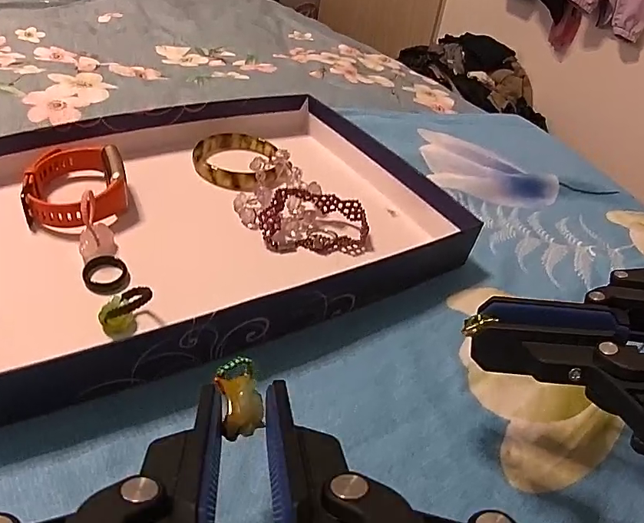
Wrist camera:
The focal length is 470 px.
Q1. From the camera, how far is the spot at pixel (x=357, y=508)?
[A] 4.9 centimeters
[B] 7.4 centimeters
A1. B

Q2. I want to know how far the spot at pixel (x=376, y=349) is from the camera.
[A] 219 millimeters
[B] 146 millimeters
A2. A

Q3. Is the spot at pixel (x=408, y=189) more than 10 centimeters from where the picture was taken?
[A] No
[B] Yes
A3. B

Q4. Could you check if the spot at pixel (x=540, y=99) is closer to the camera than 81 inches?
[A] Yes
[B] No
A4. A

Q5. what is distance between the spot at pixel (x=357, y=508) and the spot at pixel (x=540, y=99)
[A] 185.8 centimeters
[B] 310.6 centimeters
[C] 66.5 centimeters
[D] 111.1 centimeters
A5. A

